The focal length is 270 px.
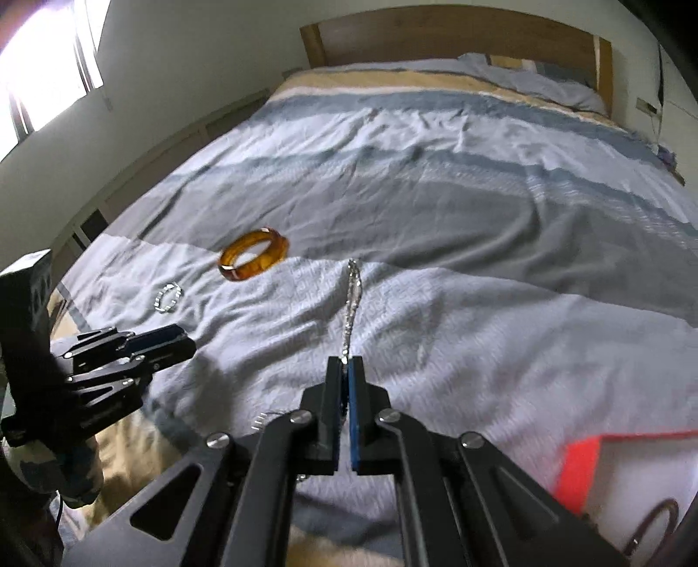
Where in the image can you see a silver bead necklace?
[352, 297]

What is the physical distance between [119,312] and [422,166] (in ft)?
1.48

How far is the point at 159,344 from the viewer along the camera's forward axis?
0.525ft

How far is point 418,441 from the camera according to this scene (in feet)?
0.22

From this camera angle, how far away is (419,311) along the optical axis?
0.604 feet

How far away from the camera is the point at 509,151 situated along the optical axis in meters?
0.34

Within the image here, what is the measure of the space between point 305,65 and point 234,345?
1.89 metres

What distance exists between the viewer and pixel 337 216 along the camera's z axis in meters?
0.28

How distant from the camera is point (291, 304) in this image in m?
0.21

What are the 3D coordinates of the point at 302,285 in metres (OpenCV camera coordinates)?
(-0.035, -0.007, 0.223)

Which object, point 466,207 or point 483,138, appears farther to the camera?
point 483,138

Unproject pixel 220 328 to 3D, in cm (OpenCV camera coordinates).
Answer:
(-10.7, 3.0, 21.2)

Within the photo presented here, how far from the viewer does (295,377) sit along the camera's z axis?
171mm

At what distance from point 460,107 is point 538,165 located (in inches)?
15.66

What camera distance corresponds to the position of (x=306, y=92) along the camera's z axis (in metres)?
0.92

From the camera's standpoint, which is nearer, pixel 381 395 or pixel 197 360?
pixel 381 395

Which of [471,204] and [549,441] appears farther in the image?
[471,204]

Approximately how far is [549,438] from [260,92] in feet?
7.22
